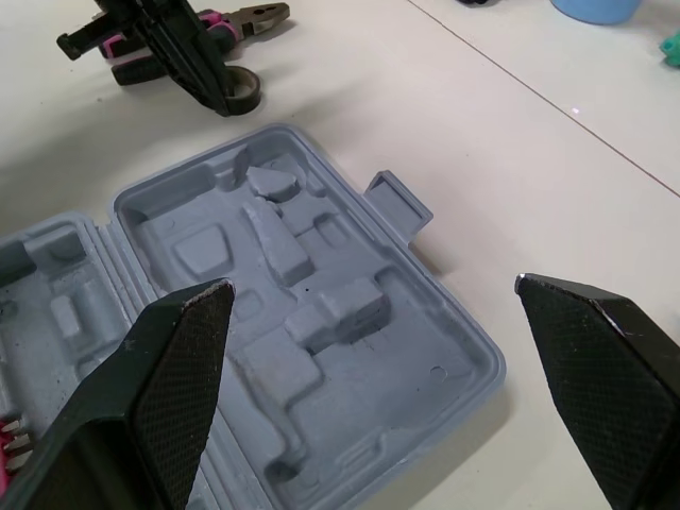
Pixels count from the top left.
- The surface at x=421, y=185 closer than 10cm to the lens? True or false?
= False
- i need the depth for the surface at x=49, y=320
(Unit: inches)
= 8.2
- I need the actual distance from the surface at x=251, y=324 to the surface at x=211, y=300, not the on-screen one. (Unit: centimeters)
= 12.2
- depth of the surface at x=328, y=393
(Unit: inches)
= 7.4
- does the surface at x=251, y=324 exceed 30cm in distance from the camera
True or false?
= False
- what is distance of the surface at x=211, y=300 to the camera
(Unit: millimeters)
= 88
